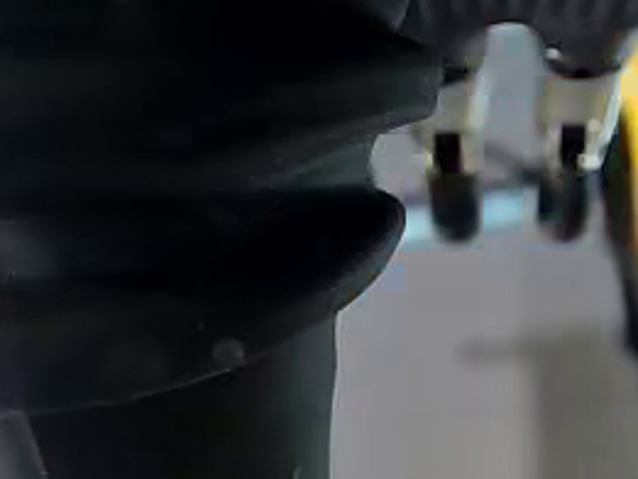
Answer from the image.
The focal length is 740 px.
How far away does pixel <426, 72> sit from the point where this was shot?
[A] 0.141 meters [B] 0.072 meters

B

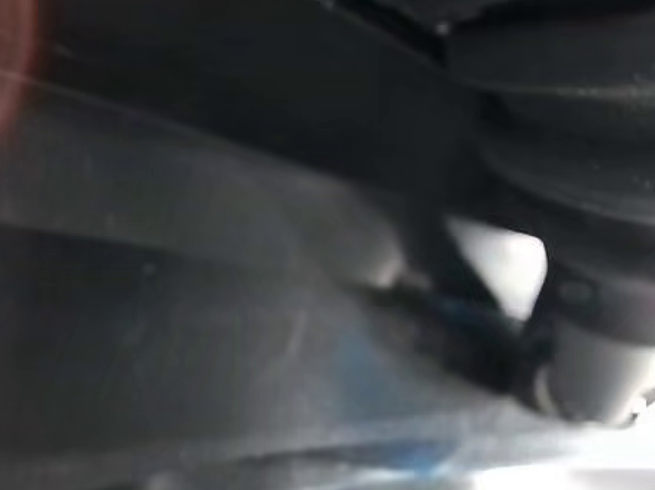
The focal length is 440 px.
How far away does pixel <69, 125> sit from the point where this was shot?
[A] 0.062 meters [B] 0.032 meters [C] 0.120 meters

C

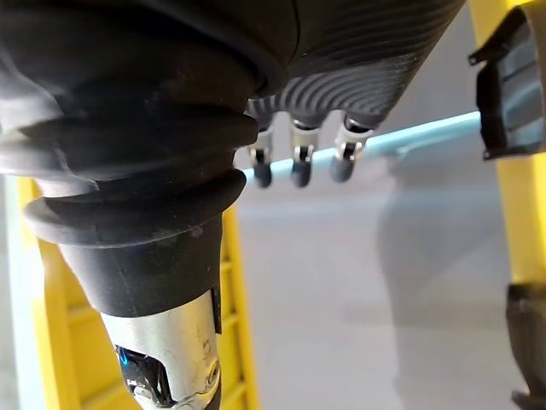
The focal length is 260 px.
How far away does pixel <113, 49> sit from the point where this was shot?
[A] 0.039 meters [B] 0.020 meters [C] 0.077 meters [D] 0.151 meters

A

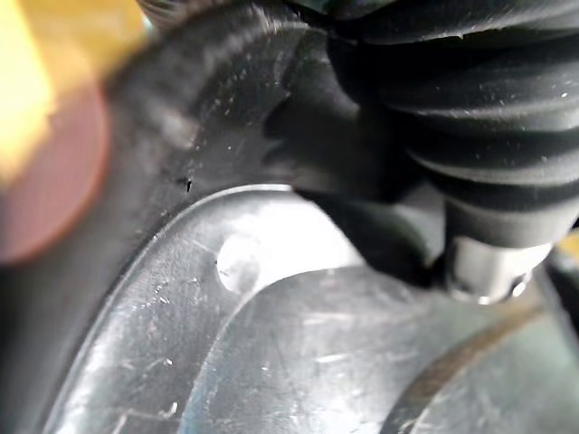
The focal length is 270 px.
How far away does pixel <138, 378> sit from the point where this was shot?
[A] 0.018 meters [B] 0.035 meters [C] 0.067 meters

C

